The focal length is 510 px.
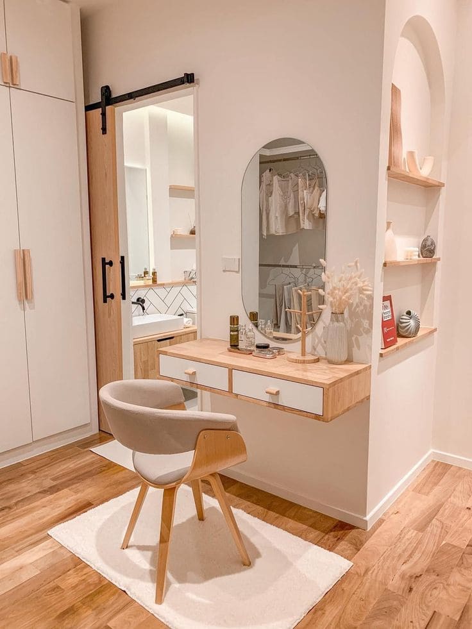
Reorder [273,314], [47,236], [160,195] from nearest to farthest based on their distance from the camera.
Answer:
1. [273,314]
2. [47,236]
3. [160,195]

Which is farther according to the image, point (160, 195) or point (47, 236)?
point (160, 195)

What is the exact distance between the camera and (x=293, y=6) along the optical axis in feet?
7.89

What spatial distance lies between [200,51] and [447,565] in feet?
9.27

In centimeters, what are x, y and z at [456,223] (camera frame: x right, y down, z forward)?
(129, -53, 297)

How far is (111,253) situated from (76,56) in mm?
1279

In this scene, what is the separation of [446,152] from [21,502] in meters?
3.06

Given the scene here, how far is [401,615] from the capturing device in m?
1.88

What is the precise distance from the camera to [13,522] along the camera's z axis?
2514 mm

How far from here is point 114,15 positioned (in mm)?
3219

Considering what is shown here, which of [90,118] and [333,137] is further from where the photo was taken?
[90,118]

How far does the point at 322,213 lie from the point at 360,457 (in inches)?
46.7

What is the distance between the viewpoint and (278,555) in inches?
87.0

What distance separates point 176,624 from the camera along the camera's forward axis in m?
1.83

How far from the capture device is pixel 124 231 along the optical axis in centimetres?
343

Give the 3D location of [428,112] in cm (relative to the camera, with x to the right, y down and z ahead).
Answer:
(109, -114, 287)

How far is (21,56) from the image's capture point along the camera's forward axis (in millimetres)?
2994

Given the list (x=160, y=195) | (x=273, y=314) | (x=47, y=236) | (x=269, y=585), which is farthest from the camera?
(x=160, y=195)

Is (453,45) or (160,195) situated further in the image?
(160,195)

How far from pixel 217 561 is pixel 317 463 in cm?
71

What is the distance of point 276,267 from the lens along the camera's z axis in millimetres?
2648

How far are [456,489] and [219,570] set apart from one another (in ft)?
4.88

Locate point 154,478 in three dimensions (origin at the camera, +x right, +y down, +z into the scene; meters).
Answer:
(-0.31, 0.63, 1.95)
